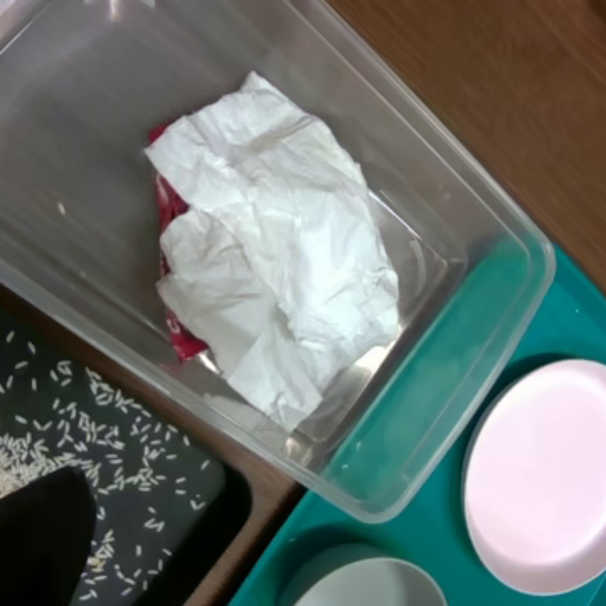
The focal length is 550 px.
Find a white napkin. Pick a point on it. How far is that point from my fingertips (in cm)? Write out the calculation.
Where the fingertips would meet: at (352, 498), depth ≈ 9.5 cm
White napkin: at (278, 287), depth ≈ 30.5 cm
Ahead = object depth - fingertip depth = 30.5 - 9.5 = 21.0 cm
Right of the fingertips ≈ -4.3 cm
Down from the fingertips ≈ -4.4 cm
Straight-line distance = √(ahead² + right² + down²) = √(21.0² + (-4.3)² + (-4.4)²) = 21.9 cm
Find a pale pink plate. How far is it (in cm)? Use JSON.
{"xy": [563, 443], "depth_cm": 44.5}
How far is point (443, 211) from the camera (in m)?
0.380
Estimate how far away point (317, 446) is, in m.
0.369
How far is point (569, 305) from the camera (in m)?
0.442
